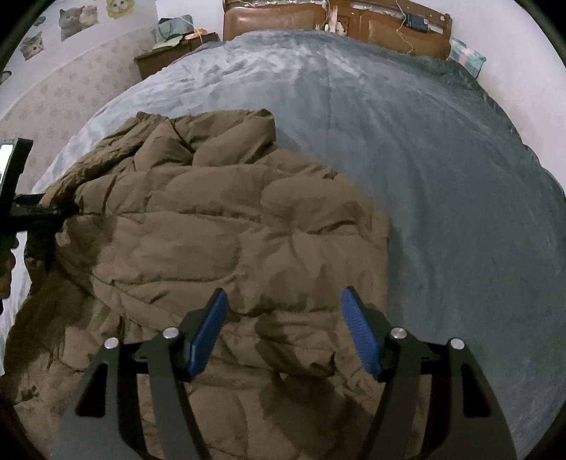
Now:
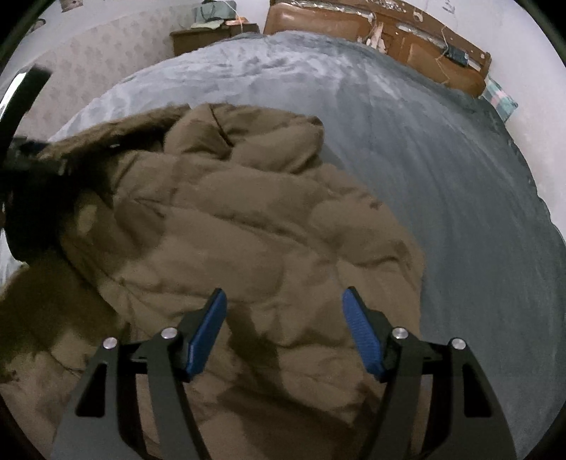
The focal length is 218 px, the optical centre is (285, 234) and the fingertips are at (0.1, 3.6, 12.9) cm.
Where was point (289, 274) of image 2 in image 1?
[244, 250]
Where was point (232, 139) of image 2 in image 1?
[194, 146]
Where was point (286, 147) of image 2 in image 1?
[238, 141]
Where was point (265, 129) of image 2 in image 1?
[221, 131]
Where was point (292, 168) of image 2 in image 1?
[246, 159]
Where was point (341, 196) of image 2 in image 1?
[291, 173]
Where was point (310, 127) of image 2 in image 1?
[259, 120]
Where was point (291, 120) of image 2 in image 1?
[244, 117]
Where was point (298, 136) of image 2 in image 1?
[248, 130]
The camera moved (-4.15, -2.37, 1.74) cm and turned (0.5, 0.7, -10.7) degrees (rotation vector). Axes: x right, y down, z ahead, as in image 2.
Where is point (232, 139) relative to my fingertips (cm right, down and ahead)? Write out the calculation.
In image 1: (194, 146)
Lens distortion: too large to triangulate
Estimated depth ≈ 26.9 cm
Right of the camera ≈ -7.2 cm
Down from the camera ≈ -12.8 cm
Offset = (right, down, depth) - fingertips = (-7.2, -12.8, 26.9) - (0.1, 3.6, 12.9) = (-7.3, -16.4, 14.0) cm
Is that point where the fingertips would close? no
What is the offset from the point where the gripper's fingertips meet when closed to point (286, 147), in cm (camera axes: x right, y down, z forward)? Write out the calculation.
In image 1: (238, 141)
Lens distortion: too large to triangulate
Estimated depth ≈ 23.2 cm
Right of the camera ≈ 0.2 cm
Down from the camera ≈ -9.8 cm
Offset = (right, down, depth) - fingertips = (0.2, -9.8, 23.2) - (0.1, 3.6, 12.9) = (0.1, -13.4, 10.3) cm
Is that point where the fingertips would close? no
